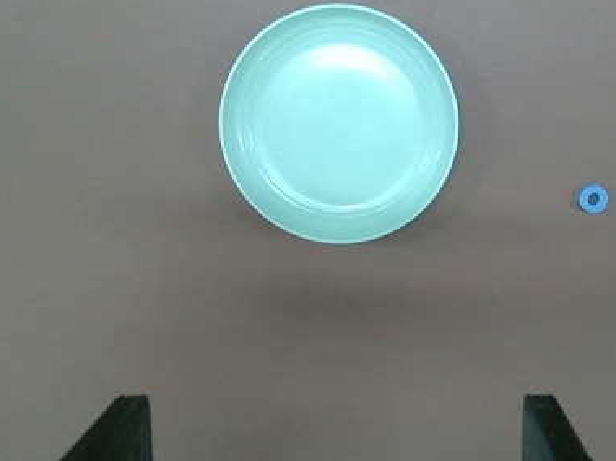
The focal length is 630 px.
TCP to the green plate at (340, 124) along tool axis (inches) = 15.0
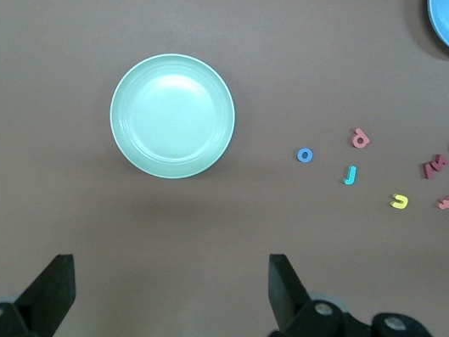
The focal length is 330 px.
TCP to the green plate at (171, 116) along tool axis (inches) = 15.1
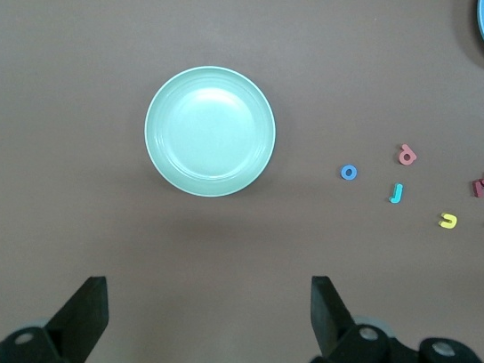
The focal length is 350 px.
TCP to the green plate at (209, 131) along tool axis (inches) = 15.1
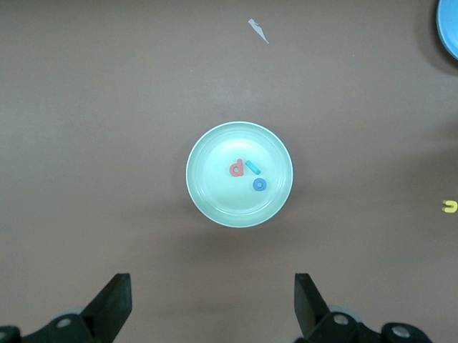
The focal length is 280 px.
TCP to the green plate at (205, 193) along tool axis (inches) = 14.3
